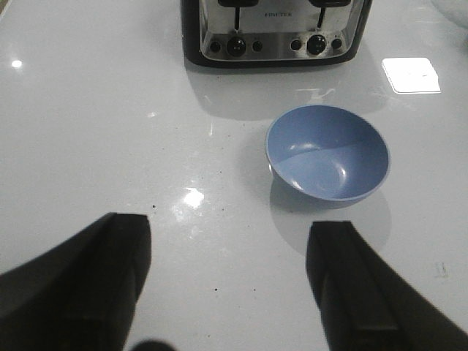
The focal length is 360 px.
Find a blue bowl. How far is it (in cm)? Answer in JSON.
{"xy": [324, 150], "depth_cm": 45.2}
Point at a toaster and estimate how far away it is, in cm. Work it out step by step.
Position in the image: (227, 33)
Opposite edges: (182, 34), (362, 34)
Span in the image = 362 - 182 = 180 px
Physical span ≈ 25.8 cm
Depth = focal length * physical span / span in the image = 360 * 25.8 / 180 = 51.6 cm
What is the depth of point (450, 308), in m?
0.347
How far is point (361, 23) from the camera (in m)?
0.506
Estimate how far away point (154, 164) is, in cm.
44.2
